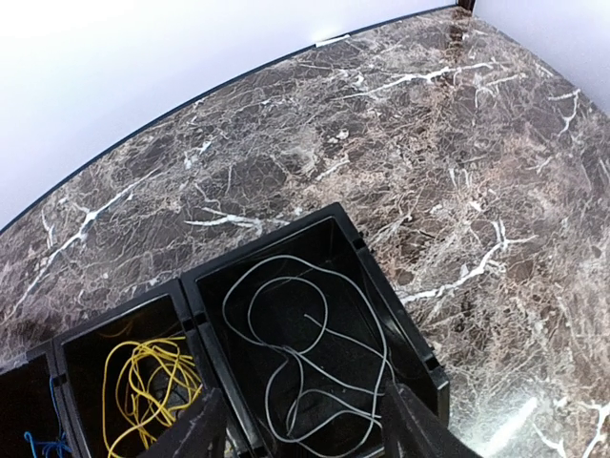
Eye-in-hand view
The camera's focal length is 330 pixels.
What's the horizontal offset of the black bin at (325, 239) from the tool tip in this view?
right 18 mm

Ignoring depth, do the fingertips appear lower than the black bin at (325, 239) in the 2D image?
yes

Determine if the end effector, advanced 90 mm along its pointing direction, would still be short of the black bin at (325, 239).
yes

